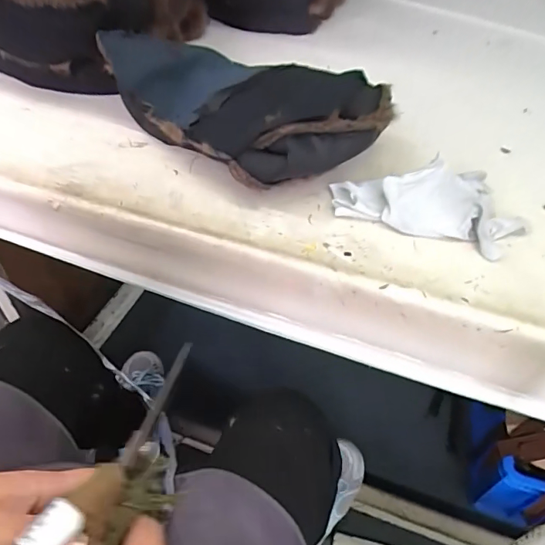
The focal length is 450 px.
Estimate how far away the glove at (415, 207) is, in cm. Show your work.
Edges: (347, 181), (525, 233)
Real span: about 18.9 cm
Apparent span = sqrt((525 - 347)^2 + (233 - 181)^2) = 185 px
Depth = focal length * real span / apparent span = 450 * 18.9 / 185 = 46.0 cm
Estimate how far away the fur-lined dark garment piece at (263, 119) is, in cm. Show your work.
Edges: (108, 66), (394, 114)
Real span: about 33.6 cm
Apparent span = sqrt((394 - 108)^2 + (114 - 66)^2) = 290 px
Depth = focal length * real span / apparent span = 450 * 33.6 / 290 = 52.1 cm
